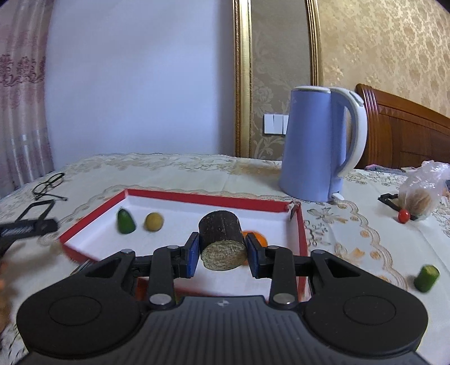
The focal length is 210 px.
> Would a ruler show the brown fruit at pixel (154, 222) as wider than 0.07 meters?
nope
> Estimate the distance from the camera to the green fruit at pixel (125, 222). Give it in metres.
about 0.297 meters
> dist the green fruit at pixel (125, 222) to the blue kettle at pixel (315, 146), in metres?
about 0.360 meters
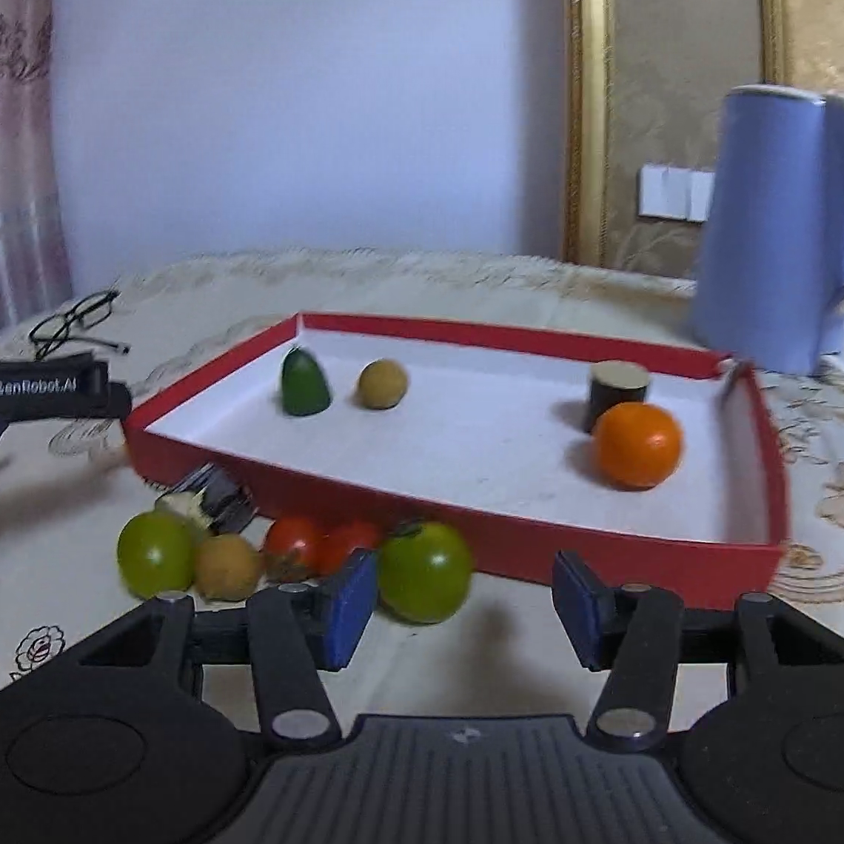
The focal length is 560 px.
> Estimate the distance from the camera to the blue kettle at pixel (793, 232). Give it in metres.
about 0.349 meters
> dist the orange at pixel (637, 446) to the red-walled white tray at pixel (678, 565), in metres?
about 0.079 meters
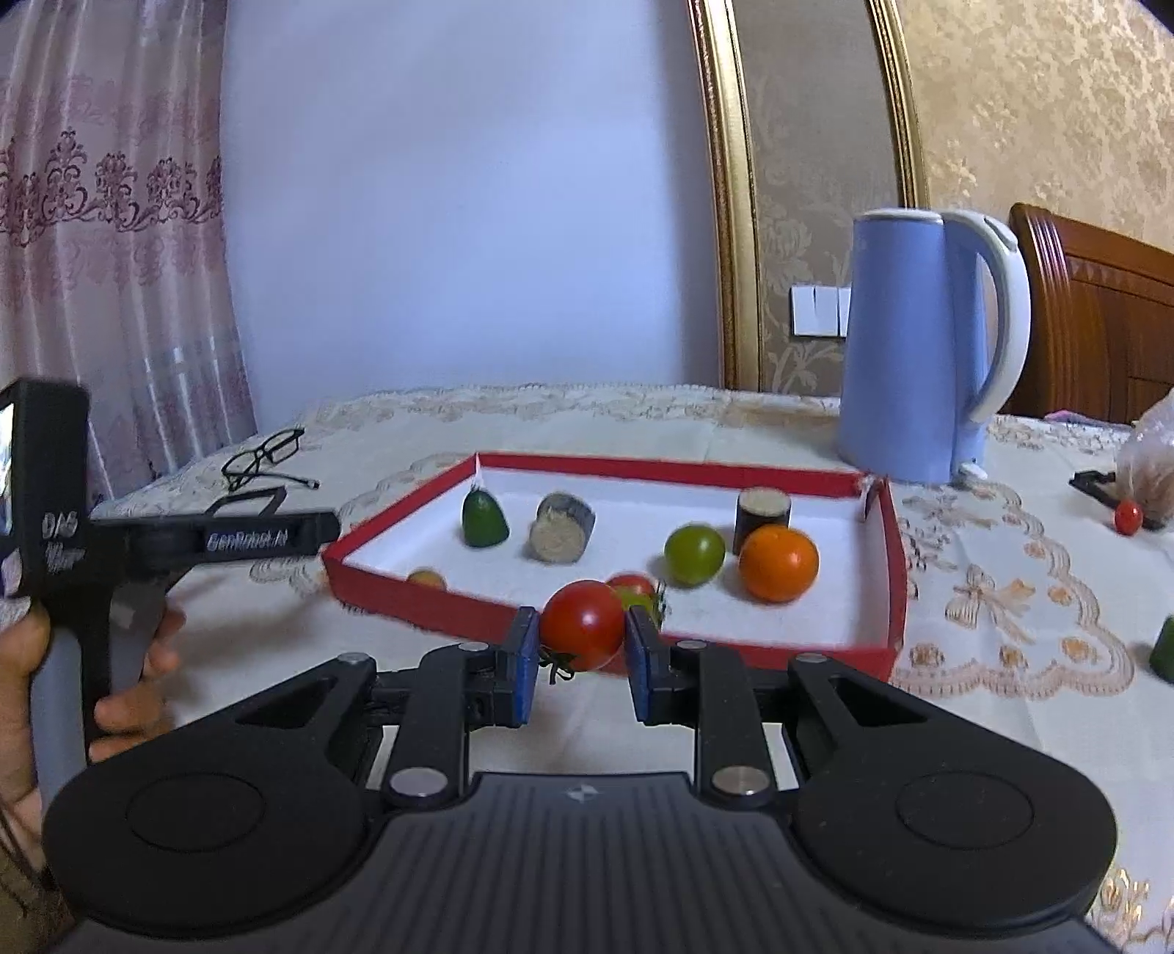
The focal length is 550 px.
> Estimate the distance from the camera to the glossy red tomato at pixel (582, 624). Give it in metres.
about 0.132 meters
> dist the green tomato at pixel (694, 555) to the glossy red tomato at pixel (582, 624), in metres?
about 0.174 meters
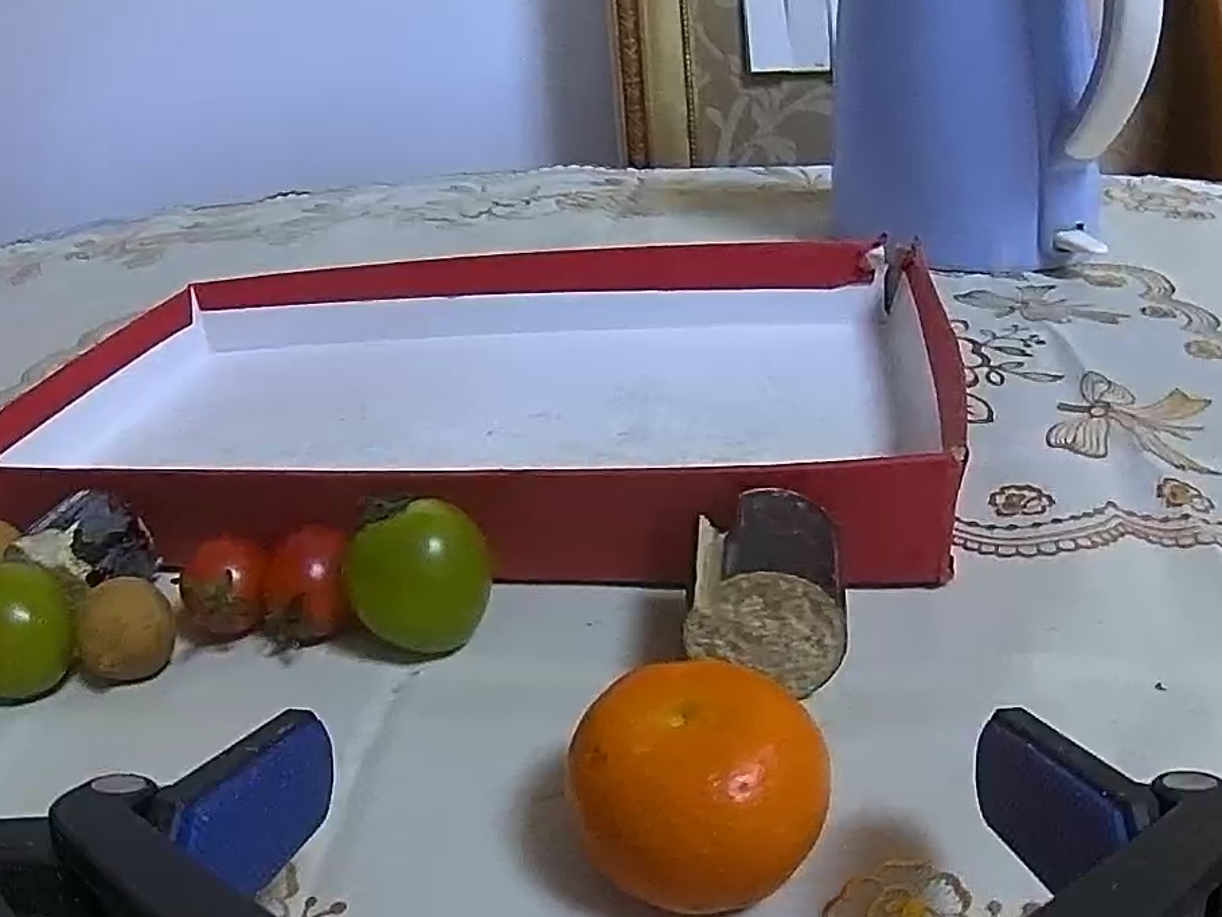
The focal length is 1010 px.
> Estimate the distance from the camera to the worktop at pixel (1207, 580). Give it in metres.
about 0.228 meters
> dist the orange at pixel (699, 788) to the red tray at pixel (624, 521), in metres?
about 0.097 meters
